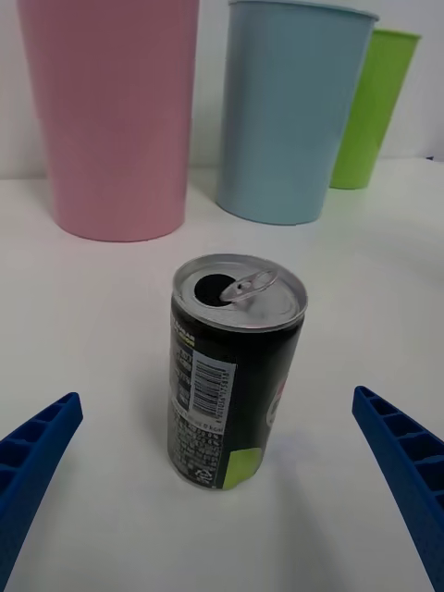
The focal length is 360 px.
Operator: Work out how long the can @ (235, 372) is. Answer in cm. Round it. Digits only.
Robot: 11
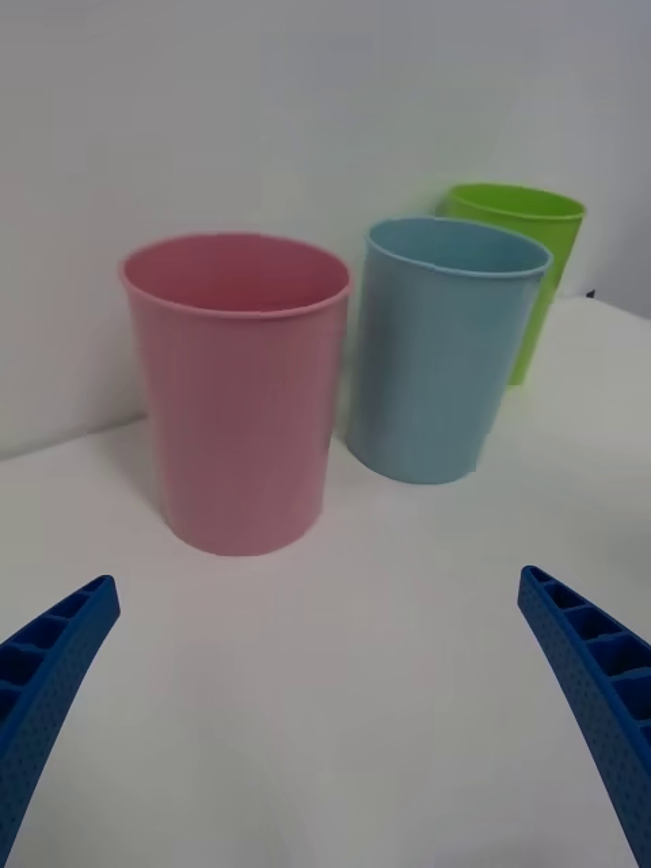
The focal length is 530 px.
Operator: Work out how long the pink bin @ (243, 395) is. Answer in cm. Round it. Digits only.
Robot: 27
